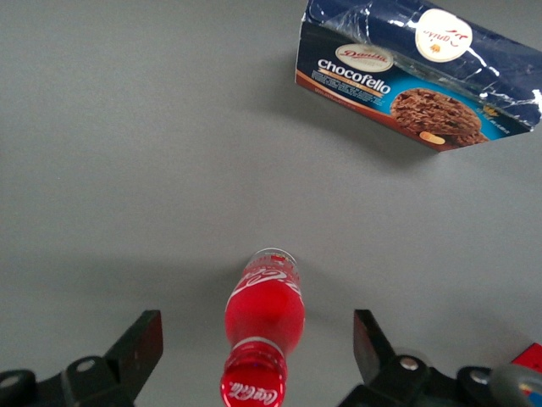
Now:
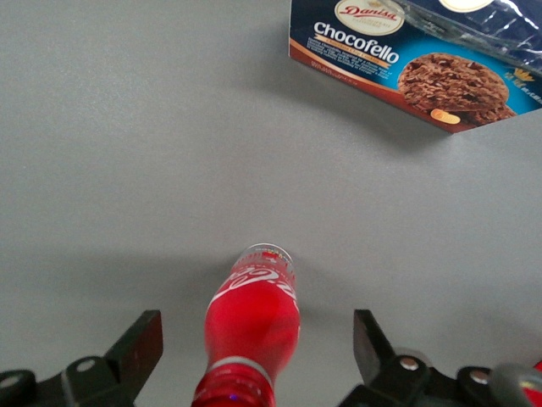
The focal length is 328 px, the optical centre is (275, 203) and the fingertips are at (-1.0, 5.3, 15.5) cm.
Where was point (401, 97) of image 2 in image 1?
[394, 120]
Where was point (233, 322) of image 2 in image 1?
[250, 312]
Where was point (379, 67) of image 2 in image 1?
[374, 96]
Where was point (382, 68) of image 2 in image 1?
[376, 97]
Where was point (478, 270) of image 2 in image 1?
[462, 274]
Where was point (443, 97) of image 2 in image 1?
[429, 122]
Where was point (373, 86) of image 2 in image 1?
[369, 111]
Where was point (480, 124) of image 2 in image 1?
[462, 145]
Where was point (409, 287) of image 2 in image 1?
[402, 288]
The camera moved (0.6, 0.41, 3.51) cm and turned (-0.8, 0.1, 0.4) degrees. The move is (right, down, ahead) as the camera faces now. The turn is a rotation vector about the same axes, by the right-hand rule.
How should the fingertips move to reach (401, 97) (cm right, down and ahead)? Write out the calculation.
Match in image 1: (394, 120)
Lens distortion: small
Corrected for the turn = (394, 120) rotated by (0.8, -0.1, -0.4) degrees = (393, 114)
Shift in y = 114 - 97 = 17 px
Pixels from centre = 114 - 203 = -89 px
Depth = (focal length · move down - pixels from centre · move ahead) / shift = (328 · 0.41 - (-89) · 3.51) / 17 = (134.48 - (-312.39)) / 17 = 446.87 / 17 = 26.3 cm
Right of the camera ≈ 10.2 cm
Down from the camera ≈ -8.6 cm
Offset = (right, down, depth) - fingertips = (10.2, -8.6, 26.3) - (-1.0, 5.3, 15.5) = (11.2, -13.9, 10.8) cm
Between the fingers? no
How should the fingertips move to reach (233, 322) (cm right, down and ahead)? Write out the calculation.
Match in image 1: (250, 312)
Lens distortion: small, but the shift is too small to rely on once the turn is undone
Depth by eye ≈ 15.5 cm
Right of the camera = (x - centre x) · depth / focal length = (233 - 275) · 15.5 / 328 = -2.0 cm
Down from the camera = (y - centre y) · depth / focal length = (322 - 203) · 15.5 / 328 = 5.6 cm
Offset = (right, down, depth) - fingertips = (-2.0, 5.6, 15.5) - (-1.0, 5.3, 15.5) = (-1.0, 0.3, 0.0) cm
Between the fingers? yes
